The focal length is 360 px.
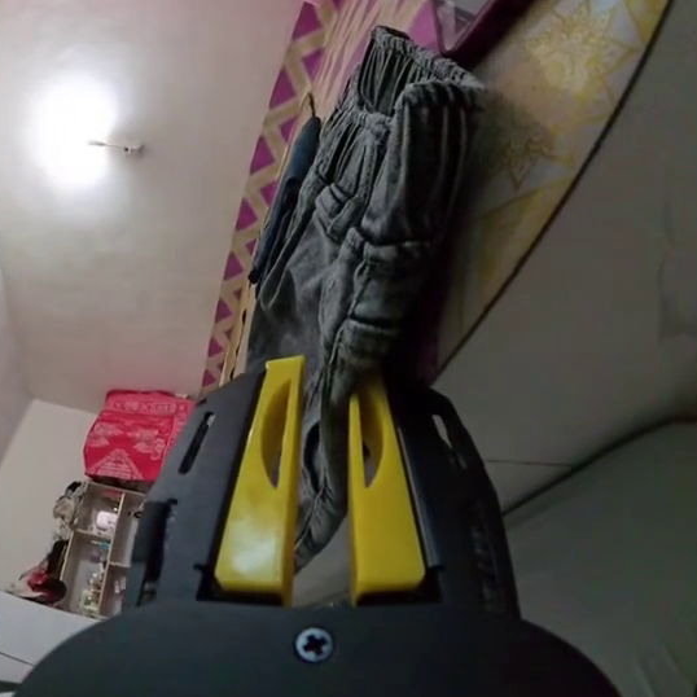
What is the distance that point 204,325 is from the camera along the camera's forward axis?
9.732 ft

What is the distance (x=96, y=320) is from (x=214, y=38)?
98.72 inches

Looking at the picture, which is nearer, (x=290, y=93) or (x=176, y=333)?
(x=290, y=93)

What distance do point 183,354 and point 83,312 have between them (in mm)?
1019

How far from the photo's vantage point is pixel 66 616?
69.20 inches

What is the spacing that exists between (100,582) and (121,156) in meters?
3.431

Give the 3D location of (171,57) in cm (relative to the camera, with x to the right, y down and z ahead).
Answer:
(-97.3, -166.8, 155.1)

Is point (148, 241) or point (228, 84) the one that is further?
point (148, 241)

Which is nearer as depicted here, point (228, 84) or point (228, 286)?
point (228, 84)

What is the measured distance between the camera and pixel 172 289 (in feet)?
8.814

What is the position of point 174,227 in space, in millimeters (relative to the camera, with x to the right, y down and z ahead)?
(-1216, -863, 2326)

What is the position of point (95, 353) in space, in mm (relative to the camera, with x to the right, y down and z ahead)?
(-2485, 27, 3080)

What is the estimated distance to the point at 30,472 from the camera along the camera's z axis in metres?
2.879

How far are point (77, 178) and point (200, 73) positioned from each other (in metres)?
1.156

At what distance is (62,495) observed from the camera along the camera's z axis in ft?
9.409

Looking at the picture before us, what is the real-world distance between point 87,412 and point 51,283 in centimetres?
182.3

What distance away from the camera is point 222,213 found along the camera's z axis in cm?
228.6

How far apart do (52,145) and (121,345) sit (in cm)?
188.1

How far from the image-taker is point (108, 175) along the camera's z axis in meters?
2.000

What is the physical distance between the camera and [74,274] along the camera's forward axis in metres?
2.484

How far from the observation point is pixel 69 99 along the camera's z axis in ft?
5.164
